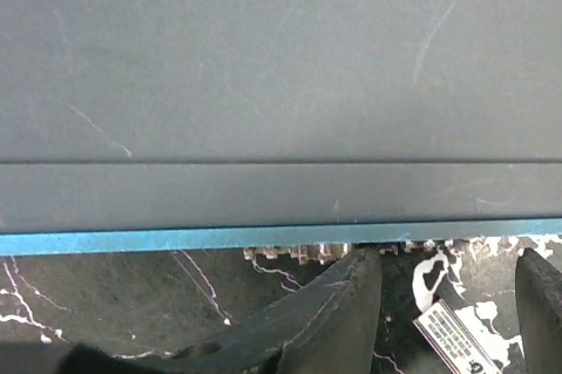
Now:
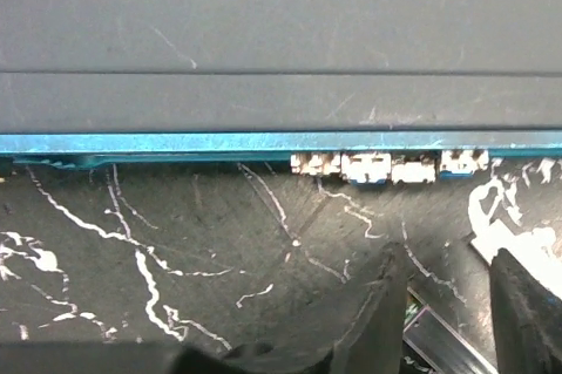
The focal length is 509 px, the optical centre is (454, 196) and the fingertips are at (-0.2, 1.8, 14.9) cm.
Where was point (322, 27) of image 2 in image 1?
[279, 109]
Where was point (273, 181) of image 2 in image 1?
[204, 258]
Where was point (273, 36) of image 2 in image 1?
[223, 120]
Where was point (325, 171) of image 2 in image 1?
[271, 254]
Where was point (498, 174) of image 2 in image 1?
[444, 248]
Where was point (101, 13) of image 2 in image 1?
[6, 90]
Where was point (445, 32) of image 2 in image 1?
[415, 115]
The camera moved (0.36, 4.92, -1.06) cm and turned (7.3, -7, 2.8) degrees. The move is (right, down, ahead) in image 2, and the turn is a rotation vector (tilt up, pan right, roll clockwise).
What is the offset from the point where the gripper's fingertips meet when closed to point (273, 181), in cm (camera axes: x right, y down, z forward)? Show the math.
In image 1: (204, 258)
Lens distortion: small
Without the rotation = (204, 258) rotated by (-7.3, 7, -2.8) degrees = (277, 331)
Parallax in y = 331 − 181 = 150 px
Pixels from centre = 331 − 196 = 135 px
Depth = (focal length × move down − pixels from centre × move ahead) / parallax = (509 × 4.92 − 135 × (-1.06)) / 150 = (2504.28 − (-143.1)) / 150 = 2647.38 / 150 = 17.6 cm
Right of the camera = (x − centre x) × depth / focal length = (273 − 454) × 17.6 / 509 = -6.3 cm
Down from the camera = (y − centre y) × depth / focal length = (181 − 196) × 17.6 / 509 = -0.5 cm
From the fingertips = (right, down, depth) − fingertips = (-6.3, -0.5, 17.6) − (-0.2, 1.8, 14.9) = (-6.1, -2.3, 2.7) cm
Would closing now pinch that exact spot? no
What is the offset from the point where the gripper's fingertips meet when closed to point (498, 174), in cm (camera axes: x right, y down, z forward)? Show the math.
In image 1: (444, 248)
Lens distortion: small
Without the rotation = (444, 248) rotated by (-7.3, 7, -2.8) degrees = (511, 314)
Parallax in y = 314 − 174 = 140 px
Pixels from centre = 314 − 196 = 118 px
Depth = (focal length × move down − pixels from centre × move ahead) / parallax = (509 × 4.92 − 118 × (-1.06)) / 140 = (2504.28 − (-125.08)) / 140 = 2629.36 / 140 = 18.8 cm
Right of the camera = (x − centre x) × depth / focal length = (498 − 454) × 18.8 / 509 = 1.6 cm
Down from the camera = (y − centre y) × depth / focal length = (174 − 196) × 18.8 / 509 = -0.8 cm
From the fingertips = (right, down, depth) − fingertips = (1.6, -0.8, 18.8) − (-0.2, 1.8, 14.9) = (1.8, -2.6, 3.9) cm
Would closing now pinch that exact spot? no
